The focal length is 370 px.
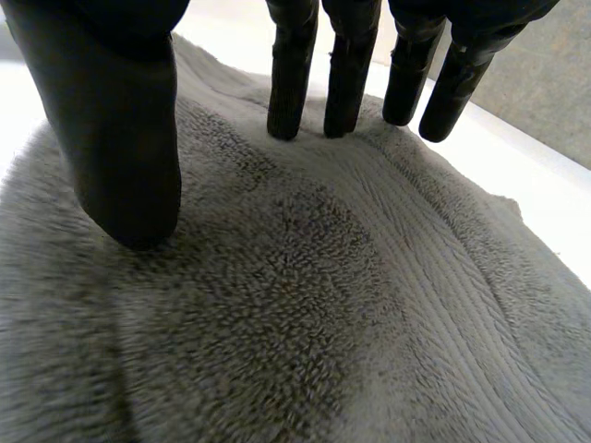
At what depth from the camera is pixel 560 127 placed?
2.028 feet

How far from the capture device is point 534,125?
653 millimetres

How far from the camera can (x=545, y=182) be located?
0.46 meters

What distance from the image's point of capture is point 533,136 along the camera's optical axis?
65.3 centimetres

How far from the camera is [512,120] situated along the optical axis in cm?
68.4

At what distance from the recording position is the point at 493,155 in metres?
0.48

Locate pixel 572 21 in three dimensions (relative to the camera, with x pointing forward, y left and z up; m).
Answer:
(0.597, -0.464, 0.326)

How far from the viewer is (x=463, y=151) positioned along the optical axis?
46.1 centimetres

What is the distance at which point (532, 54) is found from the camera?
2.134ft

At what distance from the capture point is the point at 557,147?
0.62m
